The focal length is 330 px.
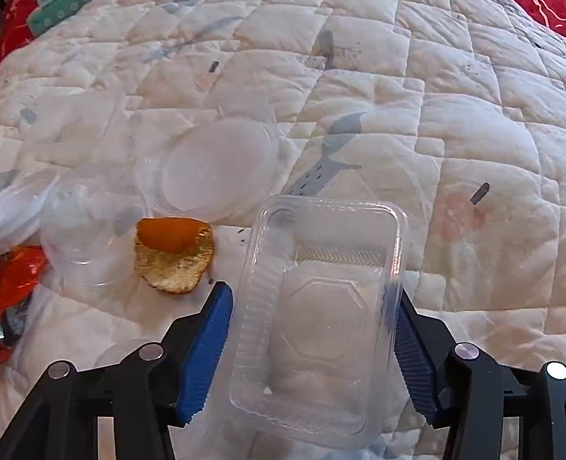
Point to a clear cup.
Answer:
[87,227]

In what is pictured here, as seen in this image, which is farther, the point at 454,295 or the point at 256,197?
the point at 256,197

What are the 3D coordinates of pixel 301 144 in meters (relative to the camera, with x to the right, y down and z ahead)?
(0.011, -0.050, 0.189)

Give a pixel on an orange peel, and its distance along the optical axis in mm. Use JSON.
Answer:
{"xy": [173, 254], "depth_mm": 159}

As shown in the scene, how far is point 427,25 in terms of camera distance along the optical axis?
243mm

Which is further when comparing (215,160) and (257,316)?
(215,160)

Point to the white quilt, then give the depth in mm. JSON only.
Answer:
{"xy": [360, 56], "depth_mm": 227}

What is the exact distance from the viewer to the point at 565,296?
0.389 ft

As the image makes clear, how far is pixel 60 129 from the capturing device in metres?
0.237

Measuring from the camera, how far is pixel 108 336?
0.156 metres

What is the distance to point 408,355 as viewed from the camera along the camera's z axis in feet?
0.295

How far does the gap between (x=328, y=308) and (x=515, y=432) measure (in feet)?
0.368

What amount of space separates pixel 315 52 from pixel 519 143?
16.7cm

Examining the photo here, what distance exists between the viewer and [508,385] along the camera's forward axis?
0.063m

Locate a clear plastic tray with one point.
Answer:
(323,313)

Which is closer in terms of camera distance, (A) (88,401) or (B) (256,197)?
(A) (88,401)

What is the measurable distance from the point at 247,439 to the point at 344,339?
66 mm

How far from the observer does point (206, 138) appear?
210 mm

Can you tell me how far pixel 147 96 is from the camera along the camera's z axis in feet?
0.789

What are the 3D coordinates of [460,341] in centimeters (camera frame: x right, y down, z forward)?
(8.1, 5.4, 13.1)

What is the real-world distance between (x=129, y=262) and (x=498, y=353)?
0.658 ft
